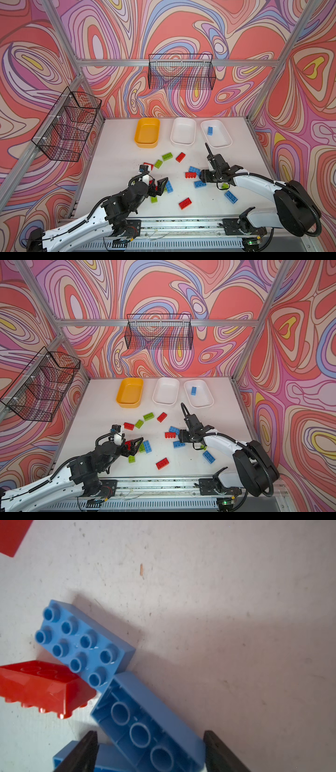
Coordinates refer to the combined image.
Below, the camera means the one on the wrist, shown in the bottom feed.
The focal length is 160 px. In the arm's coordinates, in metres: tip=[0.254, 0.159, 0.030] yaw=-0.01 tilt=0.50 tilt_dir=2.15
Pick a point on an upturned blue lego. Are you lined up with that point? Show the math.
Upturned blue lego: pixel (146, 733)
Spot straight below the gripper: (146, 739)
Error right in the picture ≈ 0.001 m
Error up in the picture ≈ 0.006 m
Picture right, in the arm's axes = (cos(yaw), sin(yaw)) = (cos(-0.01), sin(-0.01)) = (1.000, -0.010)
Picture up, in the arm's axes = (-sin(yaw), cos(yaw)) = (0.010, 1.000)
Move = error right × picture right + error up × picture up = 0.001 × (1.000, -0.010) + 0.006 × (0.010, 1.000) = (0.001, 0.006) m
Goal = tip + move = (0.254, 0.159) + (0.001, 0.006) = (0.255, 0.165) m
Distance to move = √(0.001² + 0.006²) = 0.006 m
Lined up (within 0.02 m)? 0.006 < 0.02, so yes
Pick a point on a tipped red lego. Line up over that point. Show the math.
Tipped red lego: pixel (42, 684)
Spot straight below the gripper: (146, 739)
Error right in the picture ≈ -0.066 m
Error up in the picture ≈ 0.029 m
Picture right, in the arm's axes = (cos(yaw), sin(yaw)) = (cos(-0.01), sin(-0.01)) = (1.000, -0.010)
Picture up, in the arm's axes = (-sin(yaw), cos(yaw)) = (0.010, 1.000)
Move = error right × picture right + error up × picture up = -0.066 × (1.000, -0.010) + 0.029 × (0.010, 1.000) = (-0.066, 0.030) m
Goal = tip + move = (0.254, 0.159) + (-0.066, 0.030) = (0.188, 0.189) m
Distance to move = √((-0.066)² + 0.030²) = 0.072 m
Lined up to begin with (within 0.02 m)? 0.072 ≥ 0.02, so no
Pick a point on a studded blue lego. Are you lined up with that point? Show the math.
Studded blue lego: pixel (83, 641)
Spot straight below the gripper: (146, 739)
Error right in the picture ≈ -0.042 m
Error up in the picture ≈ 0.056 m
Picture right, in the arm's axes = (cos(yaw), sin(yaw)) = (cos(-0.01), sin(-0.01)) = (1.000, -0.010)
Picture up, in the arm's axes = (-sin(yaw), cos(yaw)) = (0.010, 1.000)
Move = error right × picture right + error up × picture up = -0.042 × (1.000, -0.010) + 0.056 × (0.010, 1.000) = (-0.041, 0.056) m
Goal = tip + move = (0.254, 0.159) + (-0.041, 0.056) = (0.213, 0.215) m
Distance to move = √((-0.041)² + 0.056²) = 0.069 m
Lined up (within 0.02 m)? 0.069 ≥ 0.02, so no
